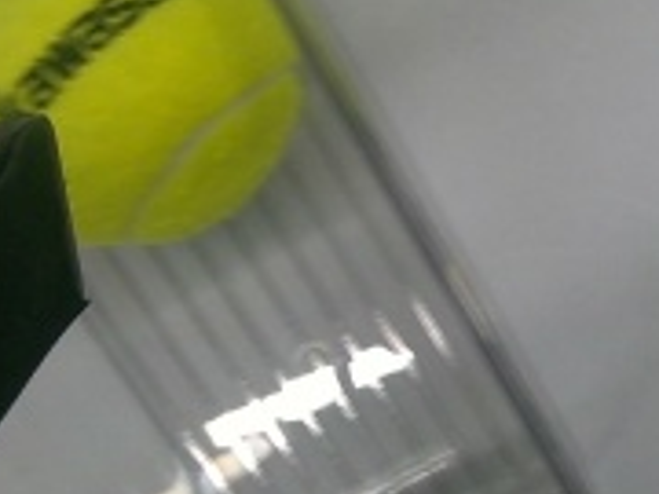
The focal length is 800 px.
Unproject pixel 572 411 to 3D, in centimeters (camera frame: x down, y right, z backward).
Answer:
(4.5, 6.7, -21.4)

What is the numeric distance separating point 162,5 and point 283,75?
0.026 metres

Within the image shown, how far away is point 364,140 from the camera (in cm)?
19.7

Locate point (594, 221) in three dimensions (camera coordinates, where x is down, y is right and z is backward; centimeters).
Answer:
(-0.7, 6.9, -19.8)

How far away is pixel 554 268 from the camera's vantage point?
203mm

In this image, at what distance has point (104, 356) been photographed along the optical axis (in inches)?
8.63

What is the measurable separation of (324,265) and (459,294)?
36 mm

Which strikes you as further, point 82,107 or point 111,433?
point 111,433

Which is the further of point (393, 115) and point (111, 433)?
point (111, 433)

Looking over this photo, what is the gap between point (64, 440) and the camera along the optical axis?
227 millimetres

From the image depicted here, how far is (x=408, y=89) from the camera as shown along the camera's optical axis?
19.3 centimetres

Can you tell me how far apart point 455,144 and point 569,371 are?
69 mm

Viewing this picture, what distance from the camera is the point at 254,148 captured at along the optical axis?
0.504ft

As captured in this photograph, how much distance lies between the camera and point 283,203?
20.3 centimetres

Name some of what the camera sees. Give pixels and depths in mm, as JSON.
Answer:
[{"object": "tray", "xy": [389, 484], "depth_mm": 224}, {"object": "ball", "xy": [111, 67], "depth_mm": 140}]

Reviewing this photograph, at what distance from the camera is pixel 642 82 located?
0.615 ft

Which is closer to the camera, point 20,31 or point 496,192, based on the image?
point 20,31

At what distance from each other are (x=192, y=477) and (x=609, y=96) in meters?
0.150
